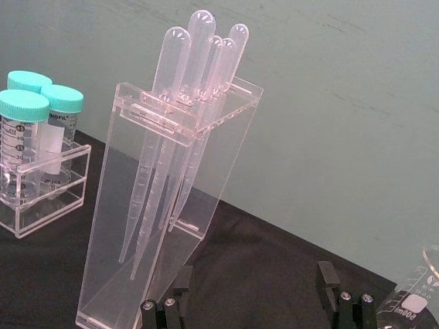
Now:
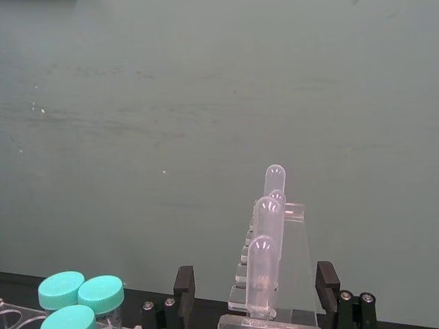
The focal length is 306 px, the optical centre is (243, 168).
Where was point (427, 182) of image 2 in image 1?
[408, 160]
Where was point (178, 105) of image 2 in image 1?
[203, 1]
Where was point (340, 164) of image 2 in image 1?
[334, 115]
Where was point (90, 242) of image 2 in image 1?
[83, 111]
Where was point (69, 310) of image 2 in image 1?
[27, 92]
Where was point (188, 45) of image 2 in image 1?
out of view
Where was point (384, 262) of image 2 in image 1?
[340, 220]
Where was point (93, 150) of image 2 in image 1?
[108, 20]
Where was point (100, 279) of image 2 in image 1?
[64, 87]
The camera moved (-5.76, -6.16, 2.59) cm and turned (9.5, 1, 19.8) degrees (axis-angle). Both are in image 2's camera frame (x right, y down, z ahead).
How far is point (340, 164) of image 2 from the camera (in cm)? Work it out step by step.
In image 1: (334, 115)
Lens distortion: small
Without the rotation = (334, 115) rotated by (-9.5, -1, -19.8) degrees = (312, 139)
Disparity in x = 312 - 340 = -28 px
Pixels from centre = 312 - 243 = 69 px
Depth = (focal length × move right - pixels from centre × move ahead) / disparity = (306 × (-5.76) - 69 × 2.59) / (-28) = (-1762.56 - 178.71) / (-28) = -1941.27 / (-28) = 69.3 cm
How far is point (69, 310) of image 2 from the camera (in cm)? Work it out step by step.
In image 1: (27, 92)
Lens distortion: small
Without the rotation = (27, 92) rotated by (-9.5, -1, -19.8) degrees = (16, 221)
Disparity in y = 221 - 310 = -89 px
Pixels from centre = 221 - 168 = 53 px
Depth = (focal length × move down - pixels from centre × move ahead) / disparity = (306 × (-6.16) - 53 × 2.59) / (-89) = (-1884.96 - 137.27) / (-89) = -2022.23 / (-89) = 22.7 cm
